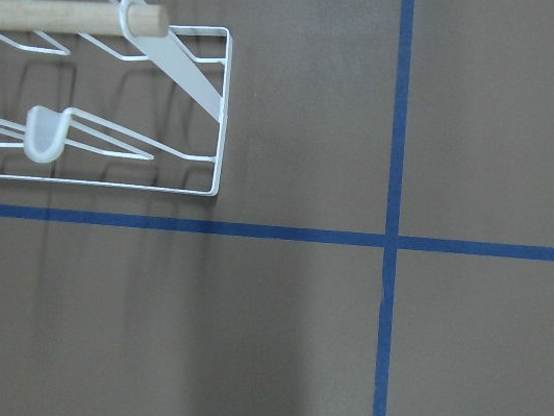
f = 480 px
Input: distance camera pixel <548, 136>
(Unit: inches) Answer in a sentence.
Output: The distance from the camera to pixel <548, 136> is 13.9 in.
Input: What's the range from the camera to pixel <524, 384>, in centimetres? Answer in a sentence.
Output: Pixel <524, 384> has a depth from the camera of 34.3 cm.
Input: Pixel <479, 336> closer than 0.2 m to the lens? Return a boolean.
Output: false
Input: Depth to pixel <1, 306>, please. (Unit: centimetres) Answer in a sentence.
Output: Looking through the camera, pixel <1, 306> is about 39.6 cm away.
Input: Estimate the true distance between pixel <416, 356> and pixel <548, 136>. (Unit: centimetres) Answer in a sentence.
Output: distance from pixel <416, 356> to pixel <548, 136> is roughly 19.3 cm
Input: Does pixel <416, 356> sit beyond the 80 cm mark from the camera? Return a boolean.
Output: false
